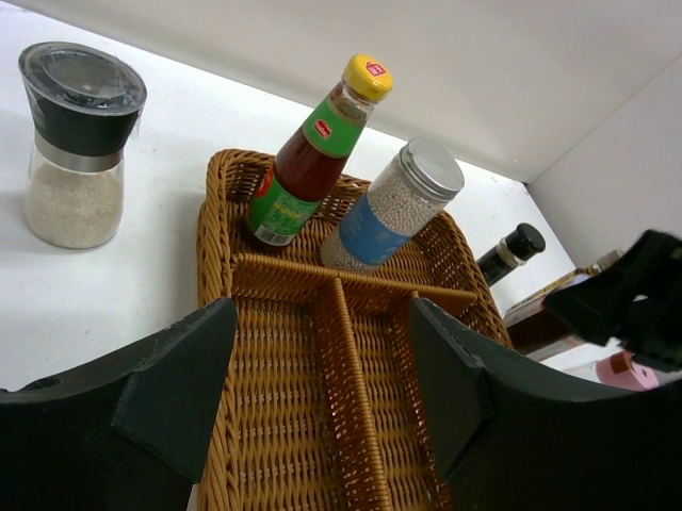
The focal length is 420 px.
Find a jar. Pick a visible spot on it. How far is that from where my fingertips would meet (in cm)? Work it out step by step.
Where the fingertips would meet: at (319, 307), depth ≈ 14.9 cm
Jar: at (378, 213), depth ≈ 34.9 cm
Ahead = object depth - fingertip depth = 34.9 - 14.9 = 20.0 cm
Right of the fingertips ≈ 4.3 cm
Down from the fingertips ≈ -5.7 cm
Total distance = √(ahead² + right² + down²) = √(20.0² + 4.3² + (-5.7)²) = 21.2 cm
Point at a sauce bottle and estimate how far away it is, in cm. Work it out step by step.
Position in the image: (304, 170)
Edge pixels: (293, 134), (341, 170)
Apparent span = √((341 - 293)² + (170 - 134)²) = 60 px
True span ≈ 4.5 cm
Distance from the camera = focal length × true span / apparent span = 420 × 4.5 / 60 = 31.5 cm
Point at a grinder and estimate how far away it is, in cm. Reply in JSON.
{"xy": [75, 160], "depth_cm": 24.9}
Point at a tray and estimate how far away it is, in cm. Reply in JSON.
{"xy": [320, 426], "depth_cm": 31.5}
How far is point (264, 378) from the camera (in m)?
0.316
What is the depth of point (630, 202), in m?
0.747
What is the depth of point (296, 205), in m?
0.338
